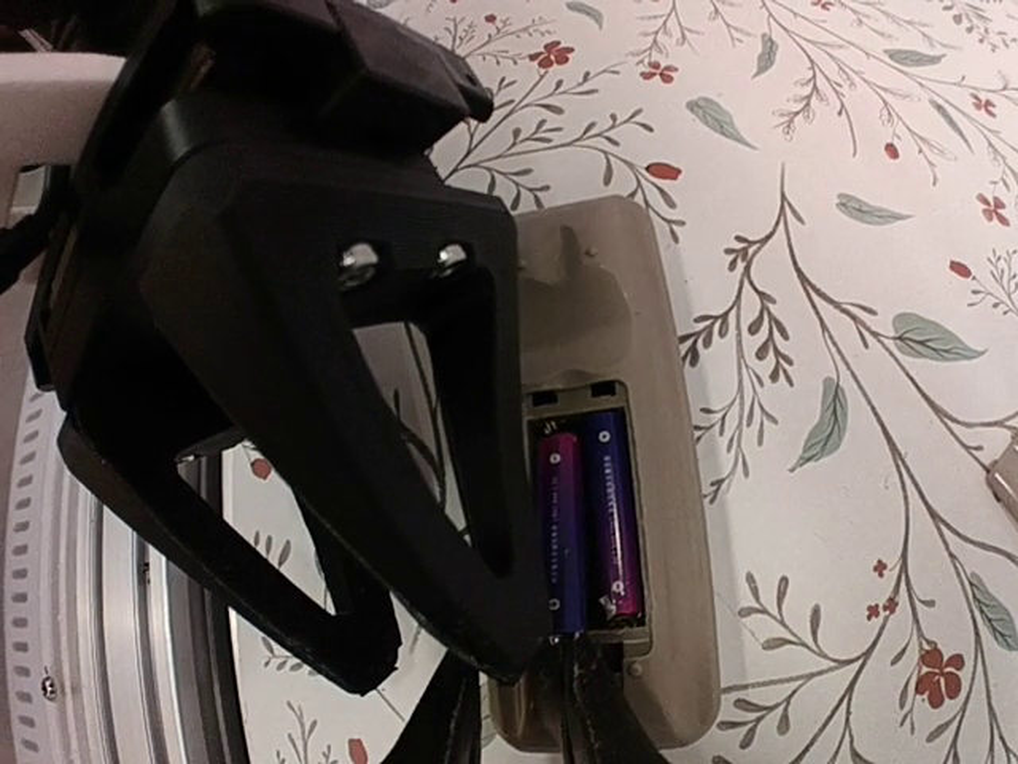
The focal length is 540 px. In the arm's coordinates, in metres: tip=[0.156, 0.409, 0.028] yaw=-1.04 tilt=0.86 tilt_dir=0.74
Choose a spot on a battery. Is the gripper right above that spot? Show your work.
Battery: pixel (602, 430)
Spot straight below the gripper: (544, 643)
Error right in the picture: about 0.018 m
Error up in the picture: about 0.045 m
Picture right, in the arm's axes = (cos(yaw), sin(yaw)) = (cos(-1.04), sin(-1.04)) = (0.506, -0.862)
Picture up, in the arm's axes = (-sin(yaw), cos(yaw)) = (0.862, 0.506)
Move = error right * picture right + error up * picture up = 0.018 * (0.506, -0.862) + 0.045 * (0.862, 0.506) = (0.048, 0.007) m
Target = tip + move = (0.156, 0.409) + (0.048, 0.007) = (0.204, 0.416) m
Length of the move = sqrt(0.048^2 + 0.007^2) = 0.049 m
Lined up (within 0.02 m)? 0.049 >= 0.02, so no
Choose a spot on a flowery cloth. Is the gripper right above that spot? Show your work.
Flowery cloth: pixel (818, 150)
Spot straight below the gripper: (544, 643)
Error right in the picture: about 0.101 m
Error up in the picture: about 0.138 m
Picture right, in the arm's axes = (cos(yaw), sin(yaw)) = (cos(-1.04), sin(-1.04)) = (0.506, -0.862)
Picture up, in the arm's axes = (-sin(yaw), cos(yaw)) = (0.862, 0.506)
Move = error right * picture right + error up * picture up = 0.101 * (0.506, -0.862) + 0.138 * (0.862, 0.506) = (0.170, -0.017) m
Target = tip + move = (0.156, 0.409) + (0.170, -0.017) = (0.326, 0.392) m
Length of the move = sqrt(0.170^2 + (-0.017)^2) = 0.171 m
Lined up (within 0.02 m)? 0.171 >= 0.02, so no
